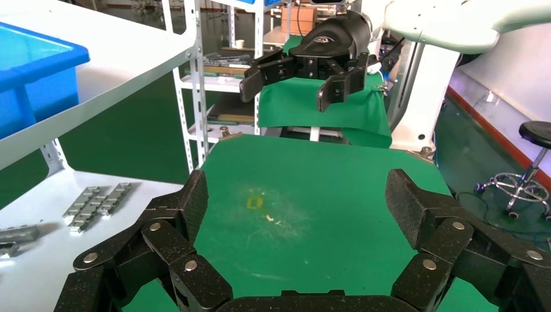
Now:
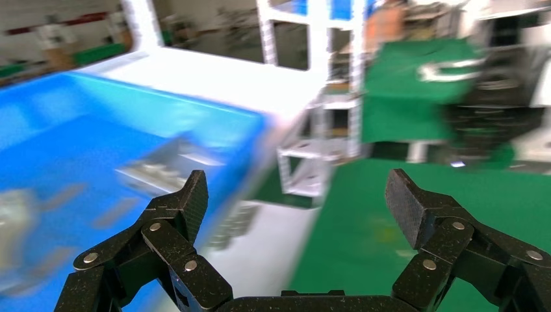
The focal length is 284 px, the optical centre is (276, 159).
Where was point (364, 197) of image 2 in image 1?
[241, 169]
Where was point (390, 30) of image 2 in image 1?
[298, 26]
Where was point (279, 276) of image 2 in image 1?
hidden
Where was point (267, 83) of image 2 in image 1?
[132, 43]
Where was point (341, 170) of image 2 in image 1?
[224, 145]
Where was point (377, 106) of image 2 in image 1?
[274, 93]
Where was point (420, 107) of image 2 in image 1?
[314, 95]
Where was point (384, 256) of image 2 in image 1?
[248, 220]
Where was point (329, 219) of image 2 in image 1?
hidden
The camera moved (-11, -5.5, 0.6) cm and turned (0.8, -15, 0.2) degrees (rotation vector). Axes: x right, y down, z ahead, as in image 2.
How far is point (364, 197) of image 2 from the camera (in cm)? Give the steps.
Match in image 1: (241, 169)
Lens distortion: small
With the camera's turn undone = (241, 169) rotated by (-0.8, 15, -0.2) degrees = (316, 173)
Disparity in x = 316 - 364 = -48 px
Pixels from centre = 316 - 276 = 40 px
Depth = (focal length × move right - pixels from centre × move ahead) / disparity = (284 × (-11) - 40 × 0.6) / (-48) = (-3124 - 24) / (-48) = -3148 / (-48) = 65.6 cm
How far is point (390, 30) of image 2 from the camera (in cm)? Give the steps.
Match in image 1: (298, 26)
Lens distortion: small
With the camera's turn undone = (298, 26) rotated by (-0.8, 15, -0.2) degrees = (375, 23)
Disparity in x = 375 - 390 = -15 px
Pixels from centre = 375 - 276 = 99 px
Depth = (focal length × move right - pixels from centre × move ahead) / disparity = (284 × (-11) - 99 × 0.6) / (-15) = (-3124 - 59.4) / (-15) = -3183.4 / (-15) = 212.2 cm
